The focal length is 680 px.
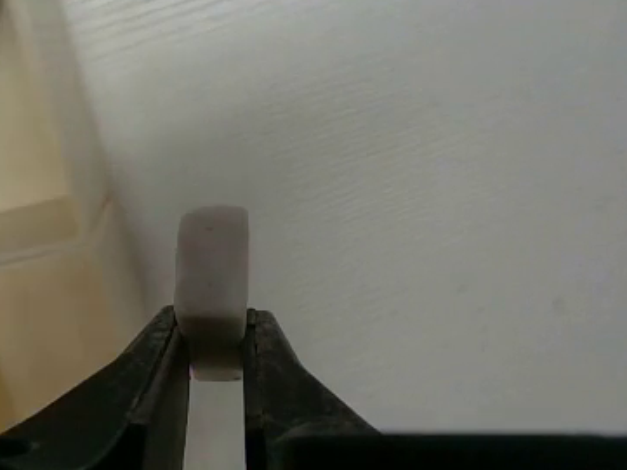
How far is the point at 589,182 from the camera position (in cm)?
31.4

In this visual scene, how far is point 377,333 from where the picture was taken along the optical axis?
317 mm

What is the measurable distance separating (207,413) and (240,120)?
0.137 m

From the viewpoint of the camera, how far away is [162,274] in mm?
291

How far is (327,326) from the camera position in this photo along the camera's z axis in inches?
12.29

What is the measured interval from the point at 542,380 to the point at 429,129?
0.455ft

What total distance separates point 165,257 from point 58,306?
5.1 cm

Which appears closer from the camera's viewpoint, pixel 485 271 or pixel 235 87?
pixel 235 87

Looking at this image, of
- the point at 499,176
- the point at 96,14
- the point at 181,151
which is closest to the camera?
the point at 96,14

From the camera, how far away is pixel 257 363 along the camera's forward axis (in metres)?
0.107

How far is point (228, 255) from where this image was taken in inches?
5.44

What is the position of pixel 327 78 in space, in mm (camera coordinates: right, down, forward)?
(5, -63, 280)

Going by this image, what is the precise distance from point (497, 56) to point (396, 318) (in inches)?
4.76

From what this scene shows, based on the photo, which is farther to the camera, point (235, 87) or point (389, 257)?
point (389, 257)

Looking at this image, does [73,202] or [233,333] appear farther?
[73,202]

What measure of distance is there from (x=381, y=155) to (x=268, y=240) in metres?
0.060

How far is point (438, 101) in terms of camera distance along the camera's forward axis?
0.291 meters

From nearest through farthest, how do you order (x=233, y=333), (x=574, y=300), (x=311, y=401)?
(x=311, y=401), (x=233, y=333), (x=574, y=300)

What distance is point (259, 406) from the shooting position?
90mm

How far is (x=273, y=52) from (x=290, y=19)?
0.047 ft

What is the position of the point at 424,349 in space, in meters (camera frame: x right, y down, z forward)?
(0.051, 0.054, 0.324)

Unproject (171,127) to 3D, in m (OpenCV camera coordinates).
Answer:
(-0.058, -0.044, 0.274)

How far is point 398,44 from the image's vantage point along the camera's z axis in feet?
0.924
